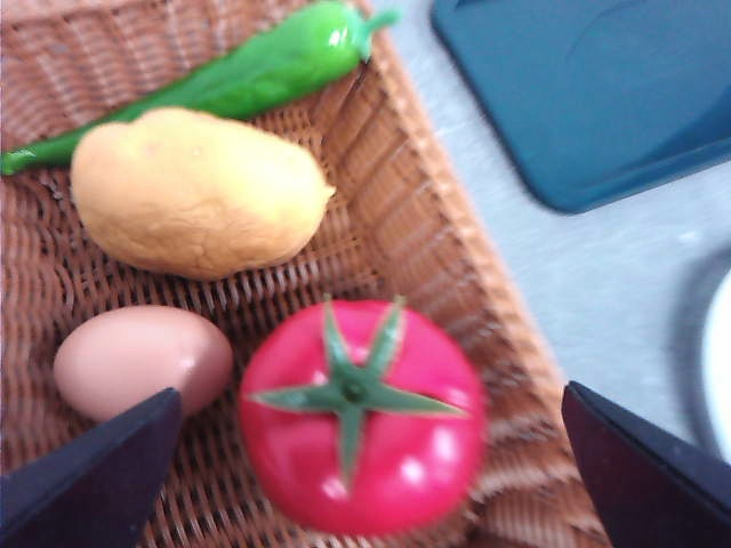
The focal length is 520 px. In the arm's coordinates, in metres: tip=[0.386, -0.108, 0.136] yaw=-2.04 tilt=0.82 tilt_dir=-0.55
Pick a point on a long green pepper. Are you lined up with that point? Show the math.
Long green pepper: pixel (217, 81)
Spot straight below the gripper: (368, 424)
Gap right in the image ≈ -0.065 m
Gap up in the image ≈ 0.151 m
Image right, in the arm's axes = (cos(yaw), sin(yaw)) = (cos(-2.04), sin(-2.04)) = (-0.452, -0.892)
Image up, in the arm's axes = (-sin(yaw), cos(yaw)) = (0.892, -0.452)
Move = gap right · image right + gap up · image up = -0.065 · (-0.452, -0.892) + 0.151 · (0.892, -0.452) = (0.164, -0.010) m
Target = tip + move = (0.386, -0.108) + (0.164, -0.010) = (0.550, -0.118) m
Distance to move = √(0.164² + (-0.010)²) = 0.164 m
Lined up (within 0.02 m)? 0.164 ≥ 0.02, so no
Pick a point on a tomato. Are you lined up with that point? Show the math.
Tomato: pixel (363, 417)
Spot straight below the gripper: (368, 424)
Gap right in the image ≈ -0.001 m
Gap up in the image ≈ 0.003 m
Image right, in the arm's axes = (cos(yaw), sin(yaw)) = (cos(-2.04), sin(-2.04)) = (-0.452, -0.892)
Image up, in the arm's axes = (-sin(yaw), cos(yaw)) = (0.892, -0.452)
Move = gap right · image right + gap up · image up = -0.001 · (-0.452, -0.892) + 0.003 · (0.892, -0.452) = (0.003, 0.000) m
Target = tip + move = (0.386, -0.108) + (0.003, 0.000) = (0.389, -0.108) m
Distance to move = √(0.003² + 0.000²) = 0.003 m
Lined up (within 0.02 m)? 0.003 < 0.02, so yes
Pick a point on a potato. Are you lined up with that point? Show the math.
Potato: pixel (195, 191)
Spot straight below the gripper: (368, 424)
Gap right in the image ≈ -0.062 m
Gap up in the image ≈ 0.082 m
Image right, in the arm's axes = (cos(yaw), sin(yaw)) = (cos(-2.04), sin(-2.04)) = (-0.452, -0.892)
Image up, in the arm's axes = (-sin(yaw), cos(yaw)) = (0.892, -0.452)
Move = gap right · image right + gap up · image up = -0.062 · (-0.452, -0.892) + 0.082 · (0.892, -0.452) = (0.101, 0.018) m
Target = tip + move = (0.386, -0.108) + (0.101, 0.018) = (0.487, -0.090) m
Distance to move = √(0.101² + 0.018²) = 0.103 m
Lined up (within 0.02 m)? 0.103 ≥ 0.02, so no
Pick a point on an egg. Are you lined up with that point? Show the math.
Egg: pixel (139, 359)
Spot straight below the gripper: (368, 424)
Gap right in the image ≈ -0.078 m
Gap up in the image ≈ 0.026 m
Image right, in the arm's axes = (cos(yaw), sin(yaw)) = (cos(-2.04), sin(-2.04)) = (-0.452, -0.892)
Image up, in the arm's axes = (-sin(yaw), cos(yaw)) = (0.892, -0.452)
Move = gap right · image right + gap up · image up = -0.078 · (-0.452, -0.892) + 0.026 · (0.892, -0.452) = (0.058, 0.058) m
Target = tip + move = (0.386, -0.108) + (0.058, 0.058) = (0.444, -0.050) m
Distance to move = √(0.058² + 0.058²) = 0.082 m
Lined up (within 0.02 m)? 0.082 ≥ 0.02, so no
